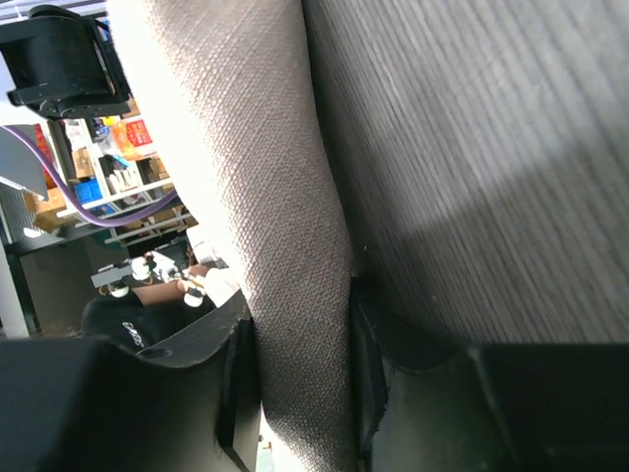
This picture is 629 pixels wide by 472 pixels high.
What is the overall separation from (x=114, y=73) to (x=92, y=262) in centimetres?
385.1

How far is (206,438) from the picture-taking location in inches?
2.72

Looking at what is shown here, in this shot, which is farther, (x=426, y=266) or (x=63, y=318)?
(x=63, y=318)

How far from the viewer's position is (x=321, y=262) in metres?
0.10

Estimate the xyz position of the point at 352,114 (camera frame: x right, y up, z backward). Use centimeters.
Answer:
(1.0, 3.1, -9.9)

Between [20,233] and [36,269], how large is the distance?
33.8 centimetres

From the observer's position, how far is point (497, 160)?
5.8cm

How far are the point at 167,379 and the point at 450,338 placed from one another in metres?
0.06

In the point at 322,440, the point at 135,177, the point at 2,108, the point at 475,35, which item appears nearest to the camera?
the point at 475,35

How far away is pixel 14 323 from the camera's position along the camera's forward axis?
3.02m

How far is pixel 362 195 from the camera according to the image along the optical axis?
4.34 inches

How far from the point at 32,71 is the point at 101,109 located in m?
0.06

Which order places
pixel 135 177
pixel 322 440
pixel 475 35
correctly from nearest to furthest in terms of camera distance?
pixel 475 35
pixel 322 440
pixel 135 177

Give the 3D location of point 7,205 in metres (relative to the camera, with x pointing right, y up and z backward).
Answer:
(-2.596, 0.261, -3.260)

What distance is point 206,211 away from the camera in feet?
0.33

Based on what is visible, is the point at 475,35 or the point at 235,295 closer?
the point at 475,35

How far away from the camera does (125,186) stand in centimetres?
334.9

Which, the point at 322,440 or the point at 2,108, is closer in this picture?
the point at 322,440

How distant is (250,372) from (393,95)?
3.09 inches

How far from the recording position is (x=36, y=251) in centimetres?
333.4

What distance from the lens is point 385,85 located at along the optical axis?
0.262 feet

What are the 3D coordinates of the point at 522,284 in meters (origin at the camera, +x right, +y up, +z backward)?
(0.033, -0.008, -0.062)

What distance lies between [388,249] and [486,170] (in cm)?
4.8
